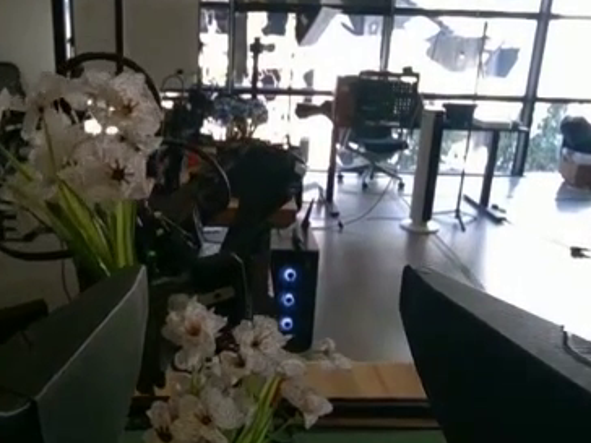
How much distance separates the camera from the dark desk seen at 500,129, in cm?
453 centimeters

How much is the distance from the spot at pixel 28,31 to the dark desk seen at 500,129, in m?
3.99 meters

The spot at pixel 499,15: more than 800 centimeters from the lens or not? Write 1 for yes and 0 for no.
0

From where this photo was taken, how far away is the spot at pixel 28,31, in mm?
4083 millimeters

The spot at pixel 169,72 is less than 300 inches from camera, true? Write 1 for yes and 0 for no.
1

